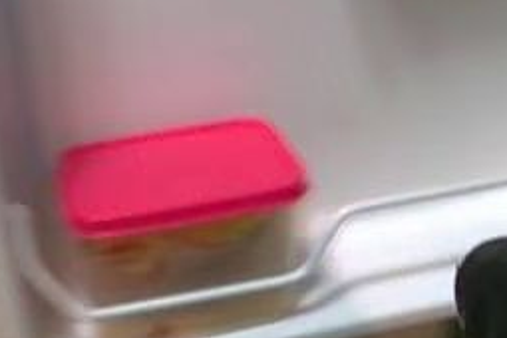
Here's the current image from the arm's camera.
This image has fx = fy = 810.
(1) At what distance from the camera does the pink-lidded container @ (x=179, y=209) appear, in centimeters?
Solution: Roughly 26 cm.
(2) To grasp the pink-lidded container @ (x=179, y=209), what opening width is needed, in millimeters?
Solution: Roughly 79 mm.
